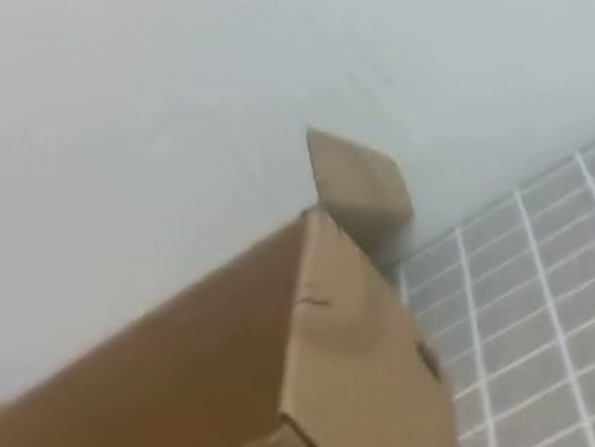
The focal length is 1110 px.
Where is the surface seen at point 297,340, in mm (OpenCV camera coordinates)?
(0, 46, 442)

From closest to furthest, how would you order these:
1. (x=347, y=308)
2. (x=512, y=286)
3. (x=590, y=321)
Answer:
(x=347, y=308) → (x=590, y=321) → (x=512, y=286)

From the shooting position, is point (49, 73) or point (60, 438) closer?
point (60, 438)

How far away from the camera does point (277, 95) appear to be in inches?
30.41

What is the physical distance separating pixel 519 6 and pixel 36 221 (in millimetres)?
378

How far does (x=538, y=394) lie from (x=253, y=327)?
0.159 metres

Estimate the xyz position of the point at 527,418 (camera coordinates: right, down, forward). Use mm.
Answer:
(113, 96, 555)

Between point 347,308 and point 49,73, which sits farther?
point 49,73

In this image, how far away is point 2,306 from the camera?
85.0 cm

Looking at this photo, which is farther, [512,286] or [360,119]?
[360,119]

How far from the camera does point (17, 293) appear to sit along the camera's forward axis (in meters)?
0.845

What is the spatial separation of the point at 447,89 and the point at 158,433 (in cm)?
30.6

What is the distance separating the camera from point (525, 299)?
65.5 cm

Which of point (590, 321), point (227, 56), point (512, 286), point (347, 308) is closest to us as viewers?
point (347, 308)

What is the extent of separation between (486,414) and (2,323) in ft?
1.392

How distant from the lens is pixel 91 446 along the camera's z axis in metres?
0.654

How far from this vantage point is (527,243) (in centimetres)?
71.4

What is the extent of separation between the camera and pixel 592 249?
654mm

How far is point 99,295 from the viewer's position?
84.2 cm

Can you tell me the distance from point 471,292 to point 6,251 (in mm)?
350

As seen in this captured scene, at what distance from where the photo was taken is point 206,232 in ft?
2.677

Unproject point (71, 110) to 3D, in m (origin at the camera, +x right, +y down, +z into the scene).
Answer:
(-0.159, -0.080, 0.784)
